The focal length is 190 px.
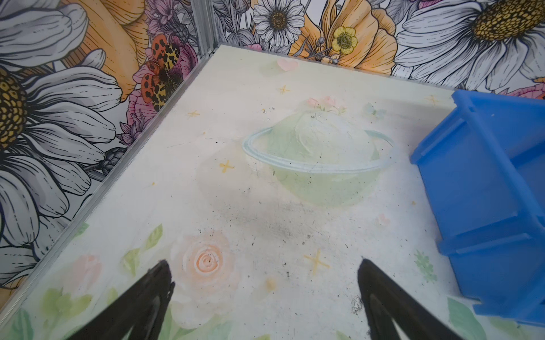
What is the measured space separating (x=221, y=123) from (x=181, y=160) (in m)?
0.099

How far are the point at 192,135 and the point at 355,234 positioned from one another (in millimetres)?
307

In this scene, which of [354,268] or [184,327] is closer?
[184,327]

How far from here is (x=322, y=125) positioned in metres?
0.373

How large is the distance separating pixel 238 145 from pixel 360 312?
275 millimetres

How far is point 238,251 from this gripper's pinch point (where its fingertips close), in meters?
0.168

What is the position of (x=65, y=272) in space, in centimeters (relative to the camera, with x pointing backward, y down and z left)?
(-23.1, 12.3, 24.2)

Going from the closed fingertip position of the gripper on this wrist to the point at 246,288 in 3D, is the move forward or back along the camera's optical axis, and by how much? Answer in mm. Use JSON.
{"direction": "forward", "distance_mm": 134}

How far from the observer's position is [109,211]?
270 millimetres

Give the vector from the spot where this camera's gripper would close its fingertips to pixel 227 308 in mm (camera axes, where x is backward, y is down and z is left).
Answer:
(-124, 103, 43)

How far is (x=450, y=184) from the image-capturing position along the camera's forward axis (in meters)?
0.260

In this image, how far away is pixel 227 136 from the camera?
1.154 ft

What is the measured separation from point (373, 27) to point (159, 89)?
501 mm

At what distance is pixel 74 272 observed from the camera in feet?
0.756

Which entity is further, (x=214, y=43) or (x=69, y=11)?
(x=214, y=43)

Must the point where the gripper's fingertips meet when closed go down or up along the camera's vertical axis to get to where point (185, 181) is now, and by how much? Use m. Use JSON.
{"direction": "up", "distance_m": 0.025}

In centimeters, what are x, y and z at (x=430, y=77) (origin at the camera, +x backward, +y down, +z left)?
(-47.7, -20.3, -41.0)

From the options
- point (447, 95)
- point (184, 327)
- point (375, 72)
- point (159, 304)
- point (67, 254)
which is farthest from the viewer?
point (375, 72)

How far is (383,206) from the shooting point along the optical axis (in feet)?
0.946

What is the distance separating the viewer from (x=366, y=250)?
0.835 ft

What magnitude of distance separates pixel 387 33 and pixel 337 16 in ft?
0.389

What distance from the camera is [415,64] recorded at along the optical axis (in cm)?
46.4

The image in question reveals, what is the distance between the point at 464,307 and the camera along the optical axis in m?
0.224

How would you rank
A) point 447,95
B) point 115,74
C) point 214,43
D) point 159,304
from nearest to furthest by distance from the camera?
point 159,304 → point 115,74 → point 447,95 → point 214,43

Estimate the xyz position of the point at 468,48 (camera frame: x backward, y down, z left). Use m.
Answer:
(-0.413, -0.233, -0.438)

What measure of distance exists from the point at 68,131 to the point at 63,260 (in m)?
0.166

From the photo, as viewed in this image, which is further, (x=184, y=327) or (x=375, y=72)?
(x=375, y=72)
